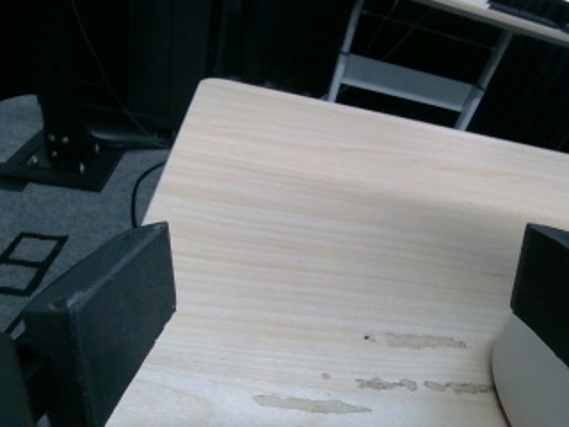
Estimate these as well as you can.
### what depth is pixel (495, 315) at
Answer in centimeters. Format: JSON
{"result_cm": 21.4}

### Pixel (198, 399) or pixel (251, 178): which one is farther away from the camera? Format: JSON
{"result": "pixel (251, 178)"}

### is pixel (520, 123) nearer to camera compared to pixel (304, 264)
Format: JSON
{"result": false}

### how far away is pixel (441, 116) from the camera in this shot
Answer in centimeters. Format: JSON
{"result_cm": 240.7}

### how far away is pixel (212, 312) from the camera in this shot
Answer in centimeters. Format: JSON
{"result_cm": 18.0}

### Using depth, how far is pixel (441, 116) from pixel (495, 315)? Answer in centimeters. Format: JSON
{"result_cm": 246.2}

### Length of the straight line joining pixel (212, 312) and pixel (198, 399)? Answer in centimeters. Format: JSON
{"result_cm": 4.1}

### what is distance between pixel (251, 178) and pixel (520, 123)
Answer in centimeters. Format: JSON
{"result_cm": 250.4}

